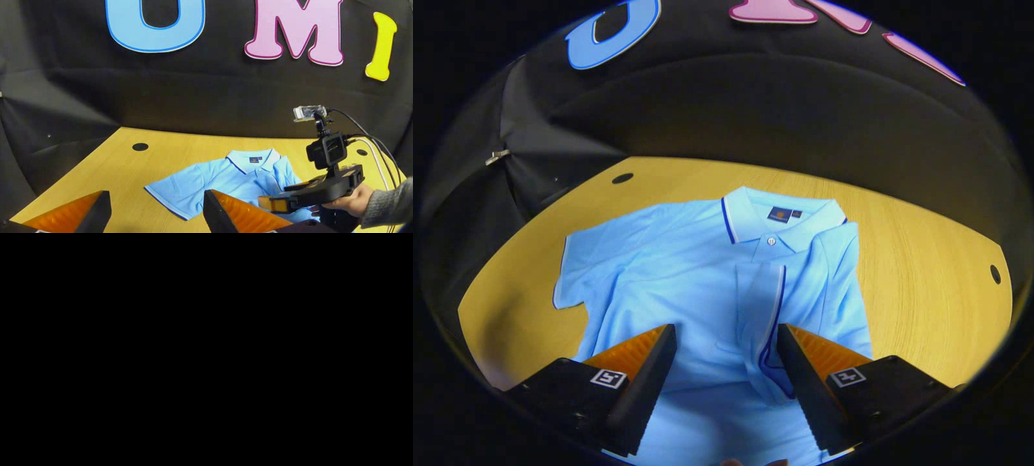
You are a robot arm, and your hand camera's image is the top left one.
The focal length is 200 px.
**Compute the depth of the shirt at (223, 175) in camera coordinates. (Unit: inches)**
Close to 20.1 inches.

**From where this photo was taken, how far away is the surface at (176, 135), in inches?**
28.4 inches, roughly.

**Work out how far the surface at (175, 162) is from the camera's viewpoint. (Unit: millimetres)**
The surface at (175, 162) sits about 555 millimetres away.

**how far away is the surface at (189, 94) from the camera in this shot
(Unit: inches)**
24.3 inches.

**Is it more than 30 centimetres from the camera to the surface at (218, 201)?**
nope

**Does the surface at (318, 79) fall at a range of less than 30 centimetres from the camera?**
nope

